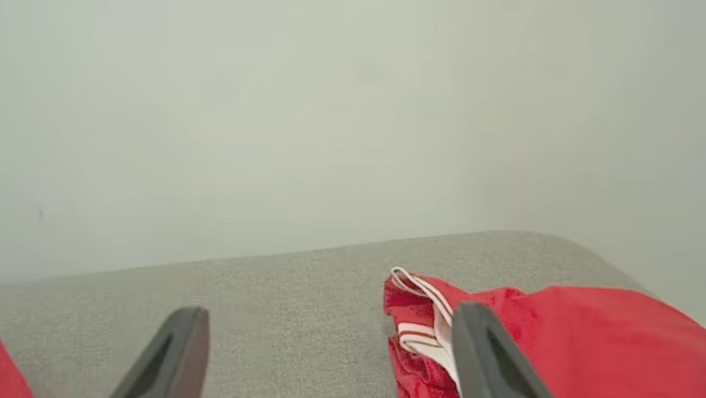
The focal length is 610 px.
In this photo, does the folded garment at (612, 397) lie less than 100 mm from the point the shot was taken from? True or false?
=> False.
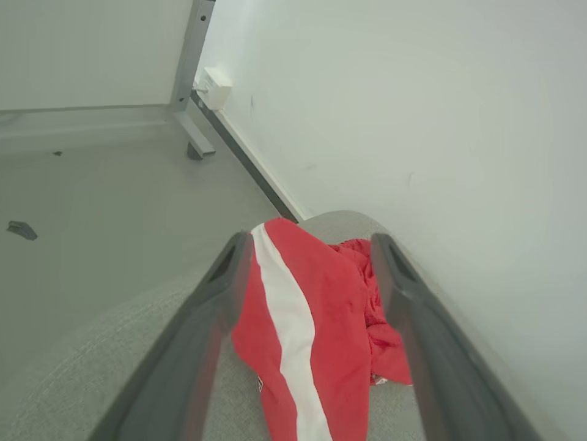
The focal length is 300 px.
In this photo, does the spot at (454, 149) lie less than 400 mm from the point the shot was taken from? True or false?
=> False.
